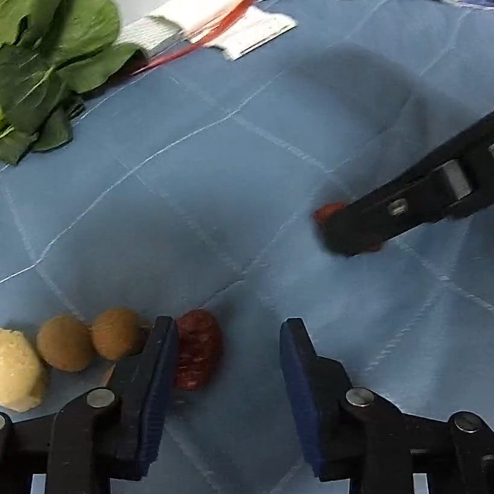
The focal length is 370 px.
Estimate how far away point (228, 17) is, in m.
0.238
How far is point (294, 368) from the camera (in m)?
0.096
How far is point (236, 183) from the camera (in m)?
0.169
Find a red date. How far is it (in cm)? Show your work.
Location: (202, 338)
Opposite edges: (198, 389), (200, 308)
Size in the image = sqrt((200 - 198)**2 + (389 - 308)**2) = 81 px
Actual size ~ 2.9 cm
Distance = focal length * actual size / size in the image = 370 * 2.9 / 81 = 13.2 cm
